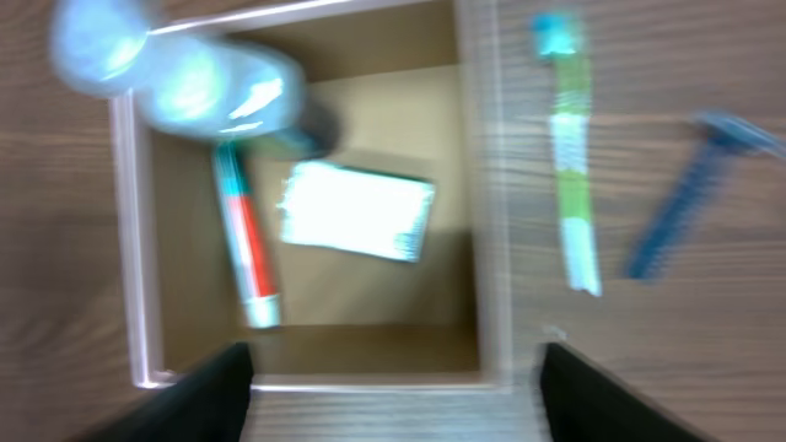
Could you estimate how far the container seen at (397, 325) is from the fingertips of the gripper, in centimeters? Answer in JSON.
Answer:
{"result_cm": 19.7}
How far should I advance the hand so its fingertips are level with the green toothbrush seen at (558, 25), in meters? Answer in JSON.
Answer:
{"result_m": 0.222}
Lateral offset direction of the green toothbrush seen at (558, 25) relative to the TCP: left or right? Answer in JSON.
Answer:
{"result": "right"}
